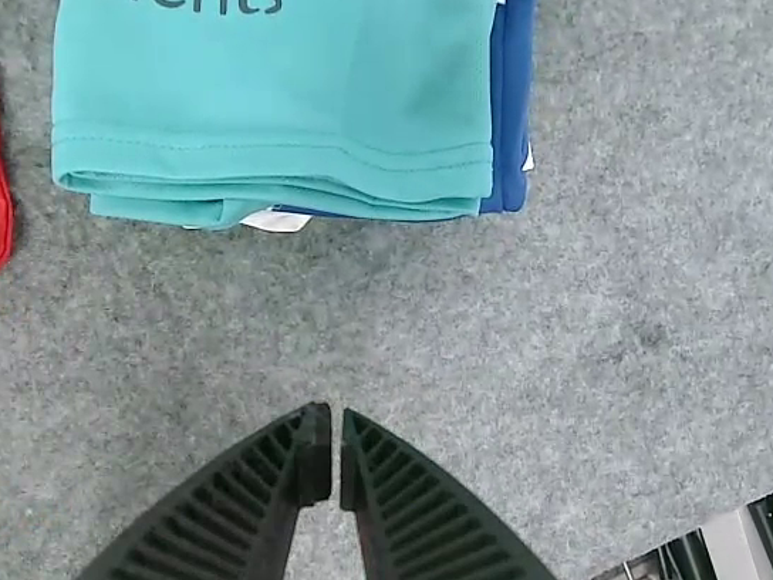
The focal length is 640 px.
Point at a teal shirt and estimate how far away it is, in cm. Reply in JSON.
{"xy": [279, 93], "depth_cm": 21.3}
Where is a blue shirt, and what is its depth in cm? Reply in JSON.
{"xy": [517, 93], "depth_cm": 22.2}
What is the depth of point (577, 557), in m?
0.311
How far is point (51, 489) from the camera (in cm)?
26.4
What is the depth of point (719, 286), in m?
0.308
